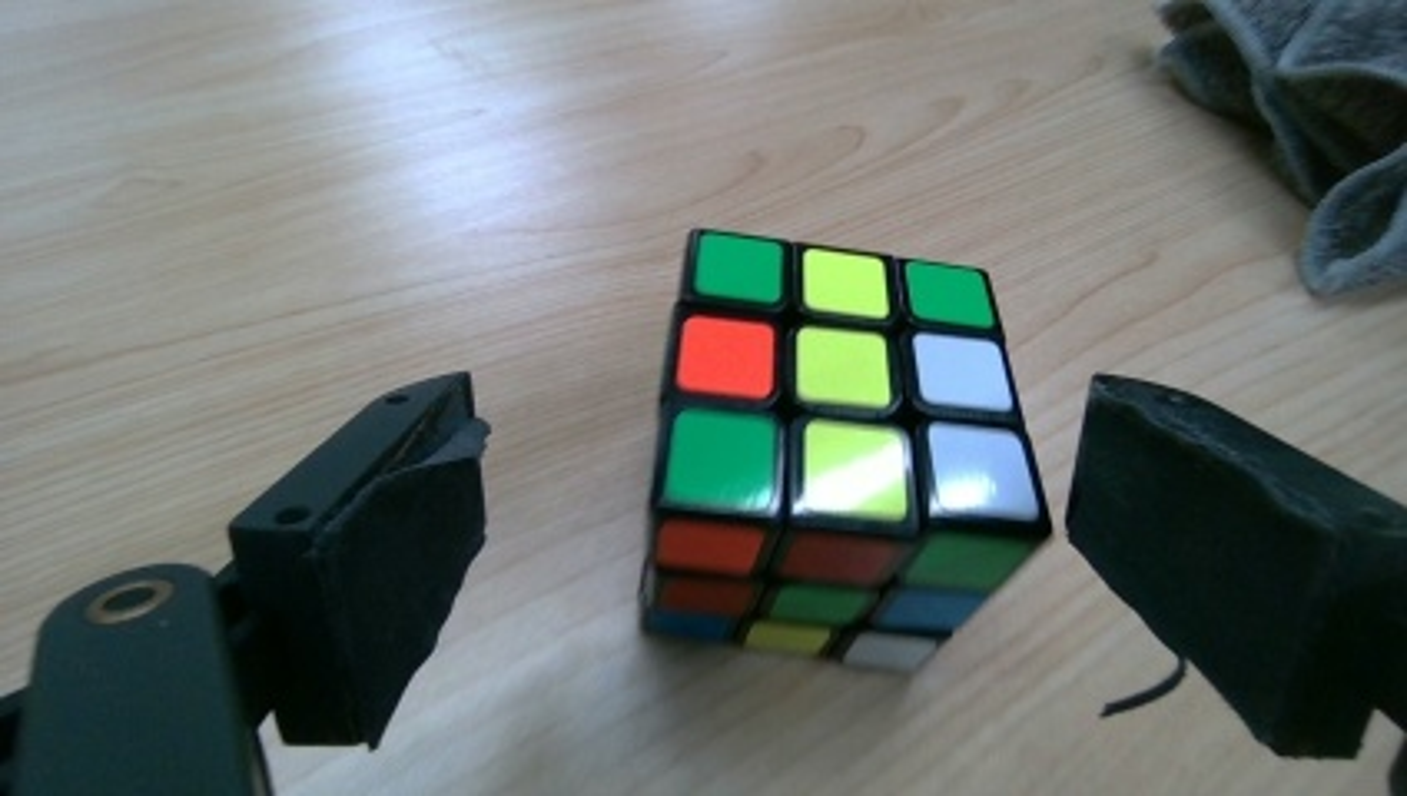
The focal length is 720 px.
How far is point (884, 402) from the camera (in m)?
0.114
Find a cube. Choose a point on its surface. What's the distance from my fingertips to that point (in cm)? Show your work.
Where the fingertips would meet: pixel (766, 410), depth ≈ 11.2 cm
Cube: pixel (847, 449), depth ≈ 10.8 cm
Ahead = object depth − fingertip depth = 10.8 − 11.2 = -0.4 cm
Right of the fingertips ≈ 1.2 cm
Down from the fingertips ≈ 0.6 cm
Distance = √(ahead² + right² + down²) = √((-0.4)² + 1.2² + 0.6²) = 1.4 cm
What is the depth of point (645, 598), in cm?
13.3
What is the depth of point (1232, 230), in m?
0.240
